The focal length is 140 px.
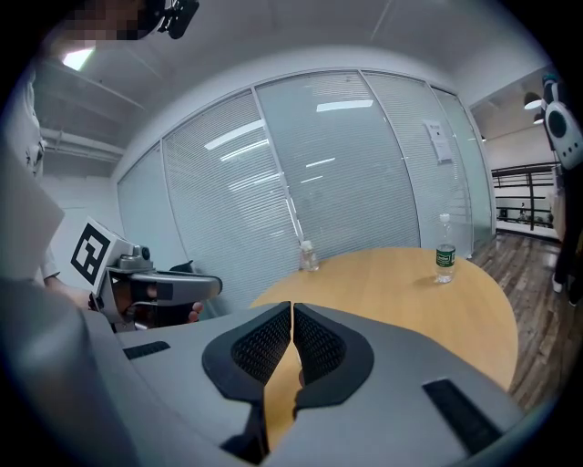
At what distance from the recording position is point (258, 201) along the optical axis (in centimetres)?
100.5

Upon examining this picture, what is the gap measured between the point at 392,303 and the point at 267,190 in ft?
3.21

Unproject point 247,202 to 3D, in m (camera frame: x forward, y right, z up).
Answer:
(1.009, -0.347, 0.236)

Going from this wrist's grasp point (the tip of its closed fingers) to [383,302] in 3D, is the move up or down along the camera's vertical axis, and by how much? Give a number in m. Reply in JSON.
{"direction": "down", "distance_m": 0.168}

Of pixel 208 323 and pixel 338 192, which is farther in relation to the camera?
pixel 338 192

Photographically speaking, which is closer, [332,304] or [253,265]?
[332,304]

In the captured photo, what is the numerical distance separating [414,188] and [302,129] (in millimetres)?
1056

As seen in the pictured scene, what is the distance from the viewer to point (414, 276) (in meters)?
0.41

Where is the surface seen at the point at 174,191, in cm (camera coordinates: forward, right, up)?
(101.1, -109.2, 39.5)

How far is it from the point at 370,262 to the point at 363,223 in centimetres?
42.8

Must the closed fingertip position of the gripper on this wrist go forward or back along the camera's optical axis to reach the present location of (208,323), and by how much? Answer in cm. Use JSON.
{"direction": "back", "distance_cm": 4.2}

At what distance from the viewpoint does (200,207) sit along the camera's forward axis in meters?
1.02

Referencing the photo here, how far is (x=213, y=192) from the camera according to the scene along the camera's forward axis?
3.298 feet

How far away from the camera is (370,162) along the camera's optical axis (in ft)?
3.05

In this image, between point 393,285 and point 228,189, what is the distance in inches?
46.58

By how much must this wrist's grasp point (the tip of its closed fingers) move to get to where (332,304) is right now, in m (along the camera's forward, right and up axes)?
(0.352, 0.153, -0.203)

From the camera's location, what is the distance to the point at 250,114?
2.984 ft

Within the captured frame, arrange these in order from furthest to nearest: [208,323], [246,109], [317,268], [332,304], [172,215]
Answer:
[172,215]
[246,109]
[317,268]
[332,304]
[208,323]

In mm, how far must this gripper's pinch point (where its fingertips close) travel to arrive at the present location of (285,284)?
676

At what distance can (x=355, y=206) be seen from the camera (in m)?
0.98

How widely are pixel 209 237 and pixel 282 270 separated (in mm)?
668

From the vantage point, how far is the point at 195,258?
3.556ft

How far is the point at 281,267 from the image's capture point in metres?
1.07

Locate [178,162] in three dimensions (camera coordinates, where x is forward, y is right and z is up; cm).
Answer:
(97.6, -106.6, 66.1)

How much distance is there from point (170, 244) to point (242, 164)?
1014mm

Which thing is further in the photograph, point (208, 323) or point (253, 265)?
point (253, 265)

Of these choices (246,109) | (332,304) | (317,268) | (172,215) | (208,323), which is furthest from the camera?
(172,215)
